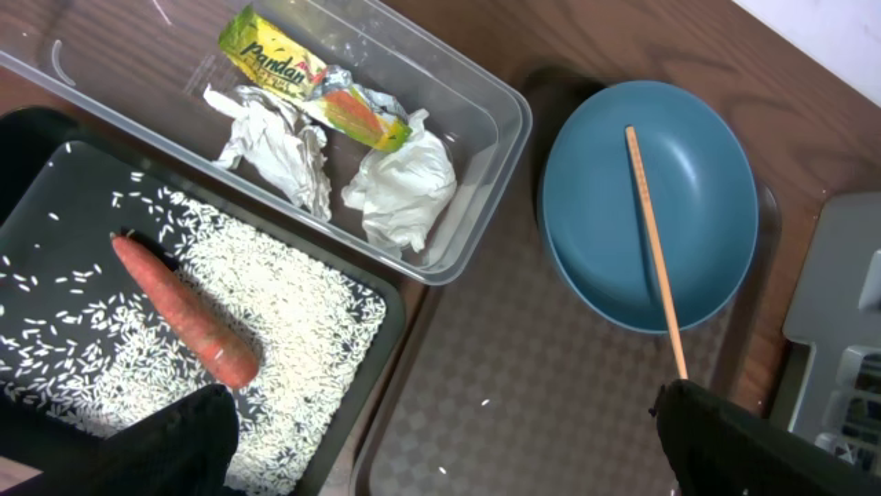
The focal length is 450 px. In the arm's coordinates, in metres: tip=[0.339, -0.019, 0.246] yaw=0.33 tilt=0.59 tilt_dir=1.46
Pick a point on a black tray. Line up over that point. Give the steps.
Black tray: pixel (57, 193)
Going straight down, the gripper lands at: (351, 315)
Gap right in the image ≈ -0.194 m
Gap up in the image ≈ 0.082 m
Image right, in the arm's axes = (cos(yaw), sin(yaw)) = (cos(0.33), sin(0.33)) = (0.946, 0.324)
Image up, in the arm's axes = (-sin(yaw), cos(yaw)) = (-0.324, 0.946)
Move = gap right * image right + gap up * image up = -0.194 * (0.946, 0.324) + 0.082 * (-0.324, 0.946) = (-0.210, 0.015) m
Target = tip + move = (0.339, -0.019) + (-0.210, 0.015) = (0.129, -0.004) m
Length of the move = sqrt((-0.210)^2 + 0.015^2) = 0.211 m
Lined up to begin with (within 0.02 m)? 0.211 >= 0.02, so no
